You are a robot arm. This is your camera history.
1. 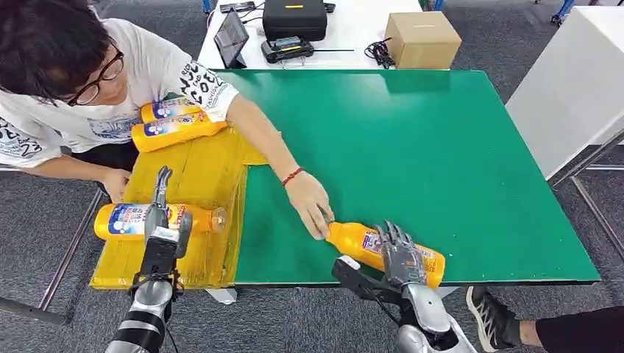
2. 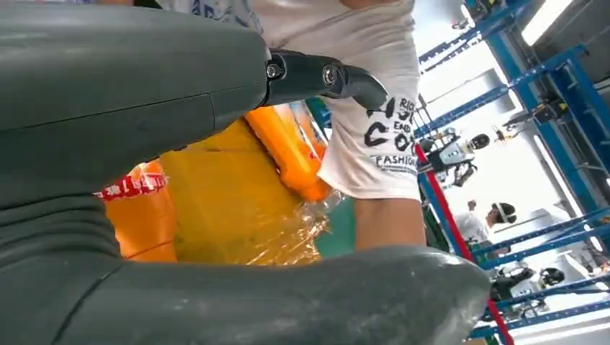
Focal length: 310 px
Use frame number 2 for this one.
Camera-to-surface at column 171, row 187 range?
28.1 centimetres
